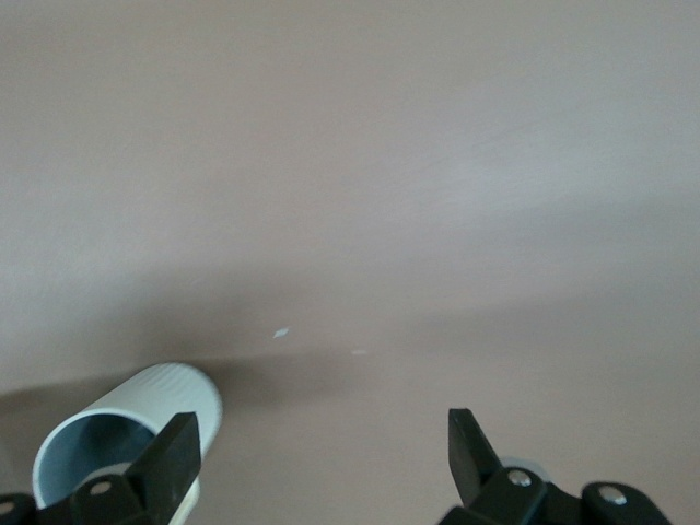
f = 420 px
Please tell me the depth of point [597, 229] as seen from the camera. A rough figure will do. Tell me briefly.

About 33 cm from the camera.

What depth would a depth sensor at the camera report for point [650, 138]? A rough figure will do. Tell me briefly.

Estimated at 33 cm.

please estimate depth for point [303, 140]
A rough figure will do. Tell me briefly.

It's roughly 32 cm from the lens.

